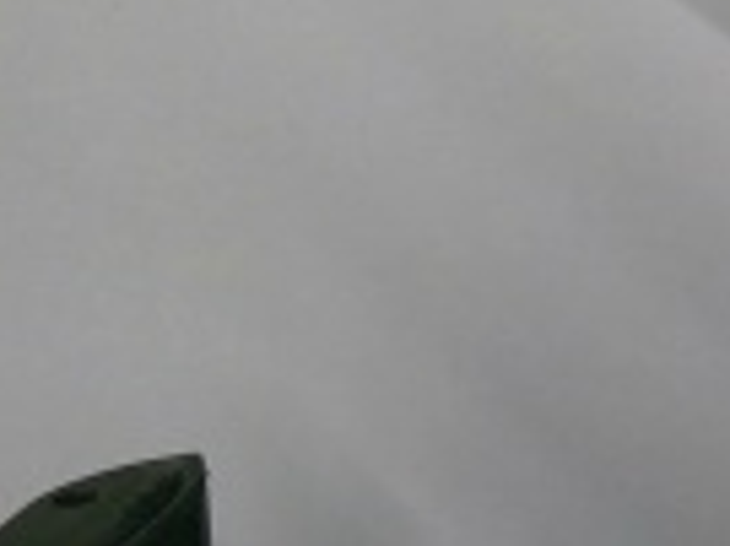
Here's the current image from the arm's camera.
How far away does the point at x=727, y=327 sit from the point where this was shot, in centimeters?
The point at x=727, y=327 has a depth from the camera of 13.1 cm.
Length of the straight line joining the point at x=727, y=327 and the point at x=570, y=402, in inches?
The Euclidean distance from the point at x=727, y=327 to the point at x=570, y=402 measures 0.8 in.
